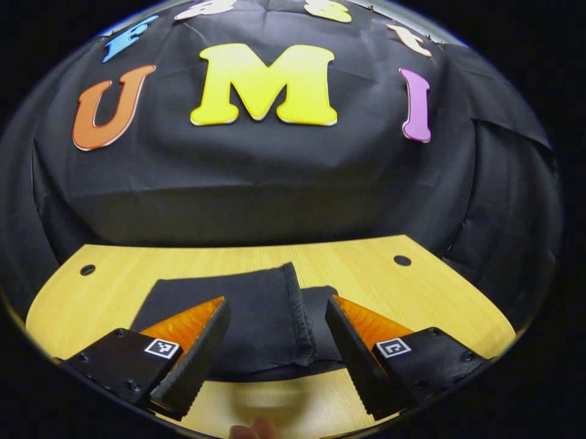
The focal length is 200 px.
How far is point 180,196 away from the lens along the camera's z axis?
1.309 feet

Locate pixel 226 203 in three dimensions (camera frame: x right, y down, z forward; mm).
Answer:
(-155, -43, 434)

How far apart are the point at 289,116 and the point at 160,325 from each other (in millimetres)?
452

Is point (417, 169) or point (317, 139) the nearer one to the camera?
point (317, 139)

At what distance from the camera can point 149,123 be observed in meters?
0.31

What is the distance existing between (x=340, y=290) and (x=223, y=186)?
1.154 ft

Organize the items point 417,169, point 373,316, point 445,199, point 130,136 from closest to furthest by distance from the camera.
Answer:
1. point 373,316
2. point 130,136
3. point 417,169
4. point 445,199

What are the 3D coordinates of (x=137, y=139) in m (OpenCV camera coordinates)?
(-0.367, -0.223, 0.320)

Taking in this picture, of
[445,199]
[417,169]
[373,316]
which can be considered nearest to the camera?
[373,316]

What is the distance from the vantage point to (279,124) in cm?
38.4

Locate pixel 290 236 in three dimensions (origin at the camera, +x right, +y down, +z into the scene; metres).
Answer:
(-0.007, 0.052, 0.516)

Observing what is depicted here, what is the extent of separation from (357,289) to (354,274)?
0.174 ft

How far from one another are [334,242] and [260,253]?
0.694 ft

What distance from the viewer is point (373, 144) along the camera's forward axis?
17.30 inches

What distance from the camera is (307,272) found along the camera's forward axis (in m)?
0.40

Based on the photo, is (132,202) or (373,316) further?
(132,202)

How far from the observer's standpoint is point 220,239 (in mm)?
473

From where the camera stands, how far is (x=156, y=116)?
0.31 m

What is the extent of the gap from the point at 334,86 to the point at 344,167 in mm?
238

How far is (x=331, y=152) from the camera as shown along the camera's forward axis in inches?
16.81

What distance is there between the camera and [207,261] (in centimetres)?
39.9

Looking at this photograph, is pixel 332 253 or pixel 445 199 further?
pixel 445 199

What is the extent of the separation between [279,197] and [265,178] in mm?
61
